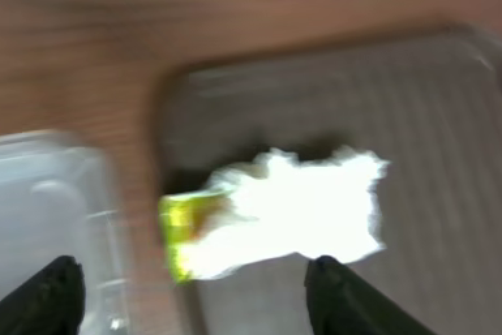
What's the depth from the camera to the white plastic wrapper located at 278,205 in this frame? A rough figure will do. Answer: 29 centimeters
